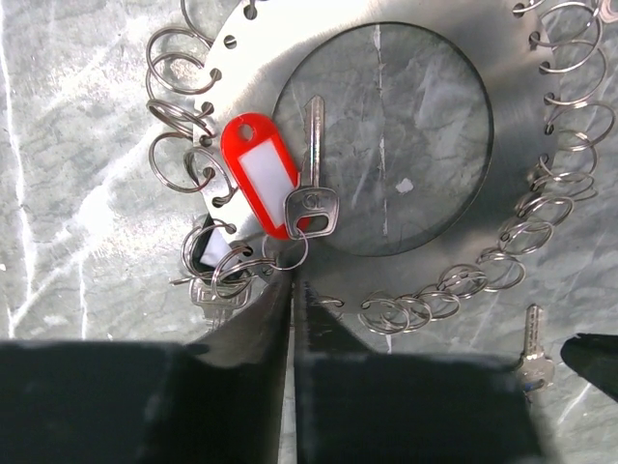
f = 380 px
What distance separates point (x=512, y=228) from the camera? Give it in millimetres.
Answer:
about 166 mm
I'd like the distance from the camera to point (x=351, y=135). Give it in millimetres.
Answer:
about 145 mm
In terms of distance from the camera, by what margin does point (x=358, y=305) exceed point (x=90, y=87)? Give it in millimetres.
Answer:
about 42 mm
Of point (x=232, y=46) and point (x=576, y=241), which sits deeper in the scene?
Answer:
point (x=576, y=241)
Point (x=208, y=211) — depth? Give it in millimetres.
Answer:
about 150 mm
